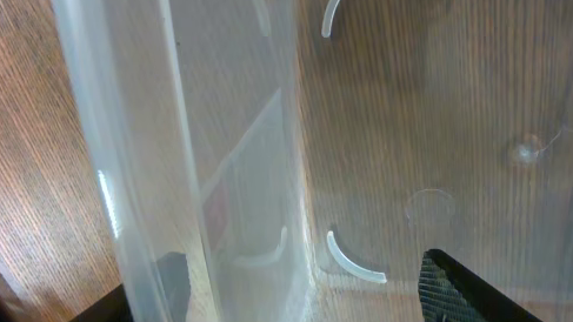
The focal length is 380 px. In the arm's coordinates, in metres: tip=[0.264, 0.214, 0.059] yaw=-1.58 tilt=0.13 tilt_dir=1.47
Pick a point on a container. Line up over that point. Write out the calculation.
Container: pixel (377, 93)
Going straight down, the gripper lands at: (325, 145)
Offset right in the image: about 0.019 m
Offset up in the image: about 0.023 m
Image right, in the arm's axes = (cos(yaw), sin(yaw)) = (cos(-1.58), sin(-1.58)) = (-0.009, -1.000)
Image up, in the arm's axes = (-sin(yaw), cos(yaw)) = (1.000, -0.009)
Move = offset right * image right + offset up * image up = 0.019 * (-0.009, -1.000) + 0.023 * (1.000, -0.009) = (0.023, -0.019) m
Target = tip + move = (0.264, 0.214) + (0.023, -0.019) = (0.287, 0.195) m
Length of the move = sqrt(0.023^2 + (-0.019)^2) = 0.030 m
Lined up before the move (within 0.02 m)? 0.030 >= 0.02, so no
